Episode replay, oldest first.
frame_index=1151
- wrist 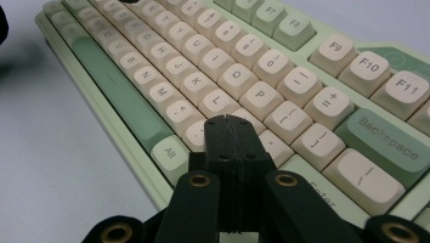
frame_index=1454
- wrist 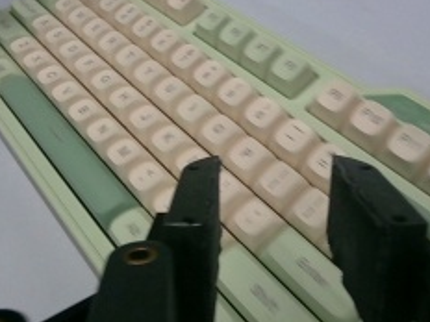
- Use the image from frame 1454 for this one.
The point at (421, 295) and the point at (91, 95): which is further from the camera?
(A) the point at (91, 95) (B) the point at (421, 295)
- (A)
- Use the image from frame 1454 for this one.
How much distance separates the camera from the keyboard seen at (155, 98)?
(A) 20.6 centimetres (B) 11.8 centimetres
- (A)
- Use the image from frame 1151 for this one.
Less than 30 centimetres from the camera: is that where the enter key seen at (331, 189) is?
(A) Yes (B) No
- (A)
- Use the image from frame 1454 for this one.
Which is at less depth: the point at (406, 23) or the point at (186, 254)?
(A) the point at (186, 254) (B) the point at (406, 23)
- (A)
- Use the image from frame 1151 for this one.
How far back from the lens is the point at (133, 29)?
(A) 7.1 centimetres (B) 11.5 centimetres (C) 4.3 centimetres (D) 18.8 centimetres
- (D)
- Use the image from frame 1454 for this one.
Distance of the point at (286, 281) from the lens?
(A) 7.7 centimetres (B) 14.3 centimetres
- (B)
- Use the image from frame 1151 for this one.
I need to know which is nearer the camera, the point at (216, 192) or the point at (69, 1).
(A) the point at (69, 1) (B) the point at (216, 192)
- (B)
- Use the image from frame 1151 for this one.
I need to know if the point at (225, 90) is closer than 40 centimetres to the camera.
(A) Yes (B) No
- (A)
